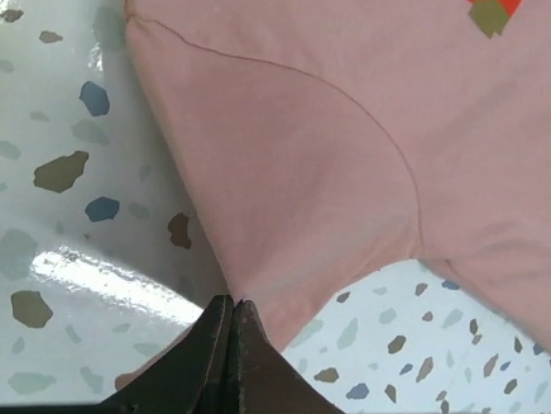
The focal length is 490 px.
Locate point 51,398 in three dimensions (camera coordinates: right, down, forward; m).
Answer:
(-0.112, 0.096, 0.239)

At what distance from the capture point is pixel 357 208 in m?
0.290

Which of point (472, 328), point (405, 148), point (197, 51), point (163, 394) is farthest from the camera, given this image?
point (472, 328)

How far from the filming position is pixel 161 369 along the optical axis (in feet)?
0.290

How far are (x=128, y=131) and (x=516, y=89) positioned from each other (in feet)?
0.862

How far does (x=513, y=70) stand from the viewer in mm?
338

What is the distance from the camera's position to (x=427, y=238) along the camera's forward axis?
32.6 cm

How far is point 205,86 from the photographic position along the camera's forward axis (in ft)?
0.800

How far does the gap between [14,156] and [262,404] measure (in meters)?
0.186

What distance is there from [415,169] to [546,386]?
0.269 meters

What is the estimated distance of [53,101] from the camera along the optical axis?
0.707ft

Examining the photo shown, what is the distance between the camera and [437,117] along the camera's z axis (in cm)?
31.5

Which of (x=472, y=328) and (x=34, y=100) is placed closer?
(x=34, y=100)

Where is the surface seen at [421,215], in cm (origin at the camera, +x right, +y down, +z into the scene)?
(9.4, 0.6, 32.1)

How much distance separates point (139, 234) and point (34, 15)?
10.7cm

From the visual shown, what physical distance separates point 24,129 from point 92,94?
0.110 feet

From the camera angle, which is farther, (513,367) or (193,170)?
(513,367)

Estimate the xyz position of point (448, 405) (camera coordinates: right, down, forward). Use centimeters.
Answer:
(13.4, 15.4, 37.9)

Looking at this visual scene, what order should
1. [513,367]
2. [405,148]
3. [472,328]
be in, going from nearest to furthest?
[405,148]
[472,328]
[513,367]

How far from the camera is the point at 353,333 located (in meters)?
0.320

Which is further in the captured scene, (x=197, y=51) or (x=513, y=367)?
(x=513, y=367)

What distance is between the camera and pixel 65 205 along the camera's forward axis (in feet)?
0.739

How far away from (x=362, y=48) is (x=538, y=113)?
162 millimetres
